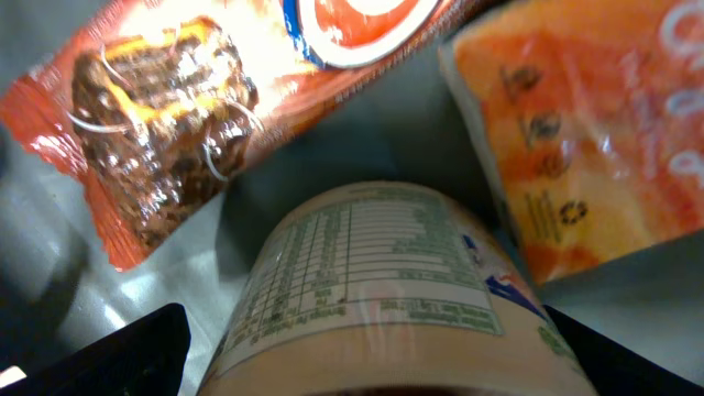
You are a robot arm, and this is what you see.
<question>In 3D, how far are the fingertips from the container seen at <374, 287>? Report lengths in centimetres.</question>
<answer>4.1 cm</answer>
